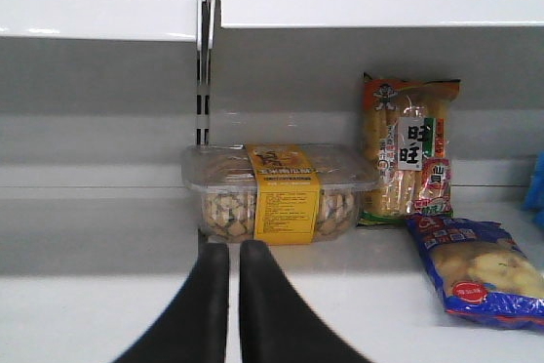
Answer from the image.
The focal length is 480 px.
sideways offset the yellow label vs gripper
right 5.4 cm
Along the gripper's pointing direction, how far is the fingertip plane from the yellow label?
approx. 39.8 cm
